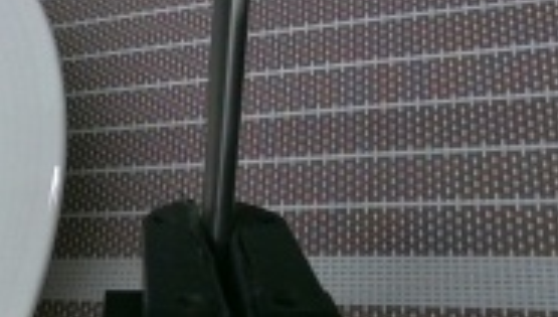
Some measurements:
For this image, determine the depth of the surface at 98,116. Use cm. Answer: ~18.2 cm
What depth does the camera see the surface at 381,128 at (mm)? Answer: ~163 mm
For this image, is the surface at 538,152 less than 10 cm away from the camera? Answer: no
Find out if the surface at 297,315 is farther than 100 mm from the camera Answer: no
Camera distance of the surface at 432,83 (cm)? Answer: ~16.6 cm
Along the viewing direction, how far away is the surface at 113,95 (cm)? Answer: ~18.3 cm
